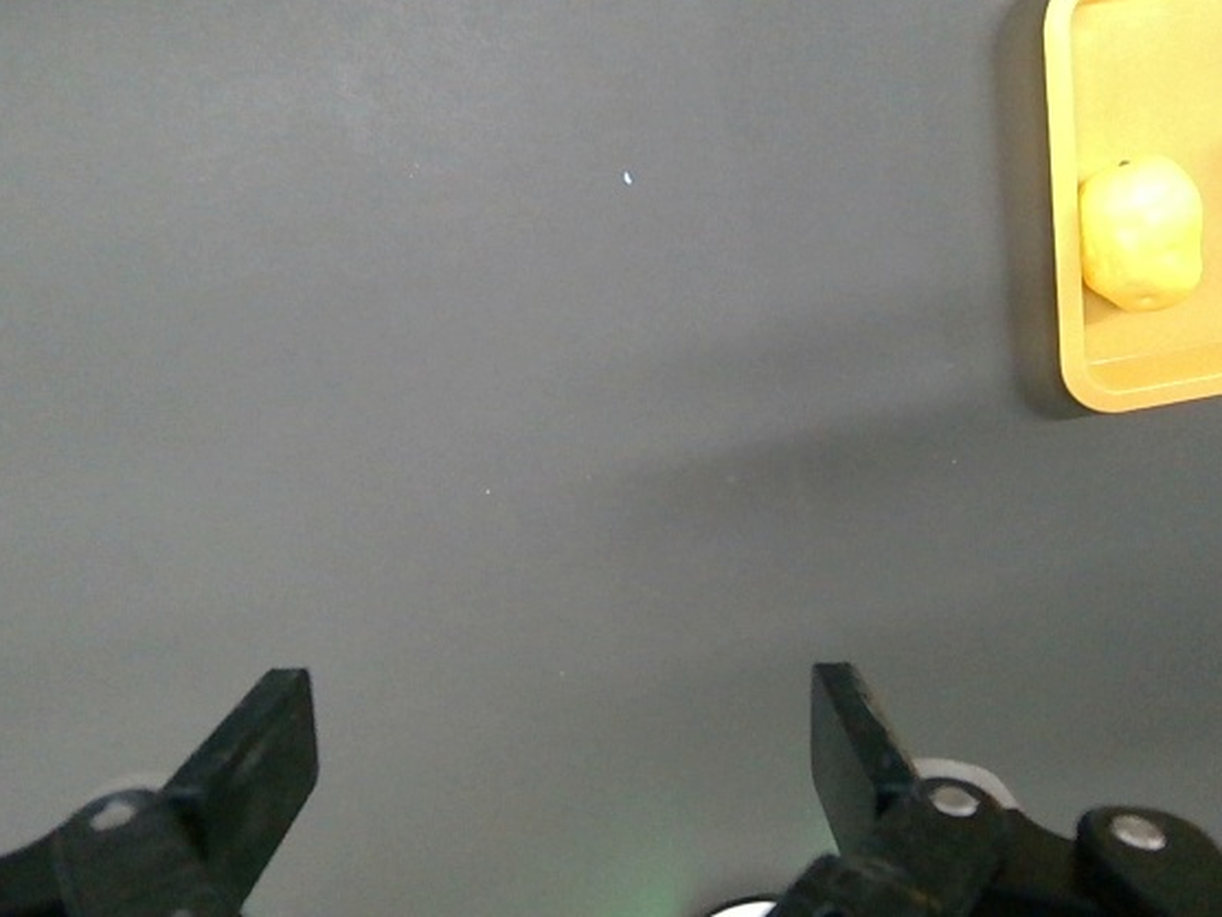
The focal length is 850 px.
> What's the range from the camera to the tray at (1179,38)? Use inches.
19.2 inches
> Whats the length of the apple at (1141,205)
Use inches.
3.4 inches
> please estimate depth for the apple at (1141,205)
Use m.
0.466 metres
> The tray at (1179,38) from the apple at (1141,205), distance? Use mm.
110 millimetres
